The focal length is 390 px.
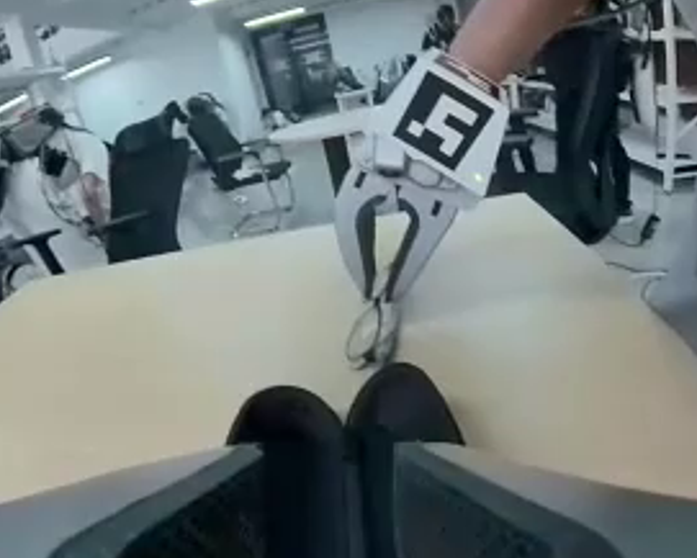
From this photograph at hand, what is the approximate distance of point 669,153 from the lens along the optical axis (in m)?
2.103

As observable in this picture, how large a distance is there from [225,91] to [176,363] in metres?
5.471

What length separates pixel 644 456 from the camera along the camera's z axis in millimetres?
205

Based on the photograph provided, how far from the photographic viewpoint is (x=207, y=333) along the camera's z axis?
1.389 feet

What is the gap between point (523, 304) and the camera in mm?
356

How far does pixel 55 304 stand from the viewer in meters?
0.570

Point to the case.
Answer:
(345, 487)

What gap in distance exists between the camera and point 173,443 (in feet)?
0.967

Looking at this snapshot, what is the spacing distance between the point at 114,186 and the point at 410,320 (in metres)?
1.686

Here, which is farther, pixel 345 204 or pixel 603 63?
pixel 603 63

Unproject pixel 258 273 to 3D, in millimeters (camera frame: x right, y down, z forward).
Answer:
(-122, -6, 516)

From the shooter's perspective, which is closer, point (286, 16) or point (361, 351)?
point (361, 351)

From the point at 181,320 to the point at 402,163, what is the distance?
33.8cm

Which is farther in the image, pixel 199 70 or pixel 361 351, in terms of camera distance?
pixel 199 70

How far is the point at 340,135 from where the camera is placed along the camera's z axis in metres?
2.122

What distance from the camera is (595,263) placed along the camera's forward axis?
1.241 feet

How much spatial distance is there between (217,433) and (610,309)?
35.8 centimetres

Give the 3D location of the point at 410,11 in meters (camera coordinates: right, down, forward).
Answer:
(0.940, -3.911, 4.957)
